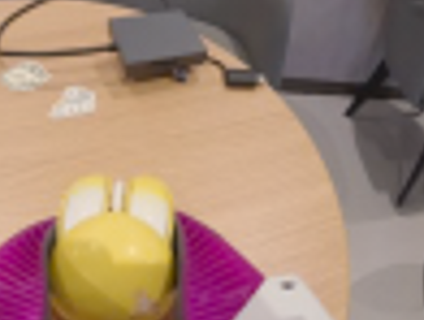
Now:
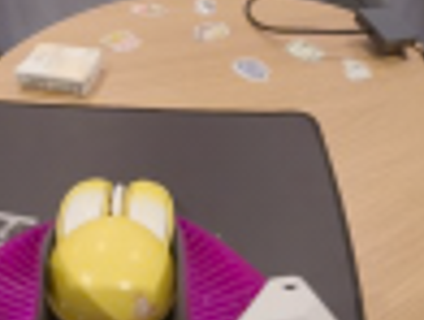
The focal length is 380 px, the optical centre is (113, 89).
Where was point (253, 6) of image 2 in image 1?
[16, 20]
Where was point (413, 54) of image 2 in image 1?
[205, 73]
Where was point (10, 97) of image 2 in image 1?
out of view
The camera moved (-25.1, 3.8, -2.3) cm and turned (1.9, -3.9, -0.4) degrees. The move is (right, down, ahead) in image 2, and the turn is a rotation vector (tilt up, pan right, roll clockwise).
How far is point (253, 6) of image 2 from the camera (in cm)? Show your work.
Match in image 1: (16, 20)
Lens distortion: too large to triangulate
Depth by eye ≈ 44.0 cm
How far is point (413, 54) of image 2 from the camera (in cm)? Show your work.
Match in image 1: (205, 73)
Lens distortion: too large to triangulate
Depth by eye ≈ 33.7 cm
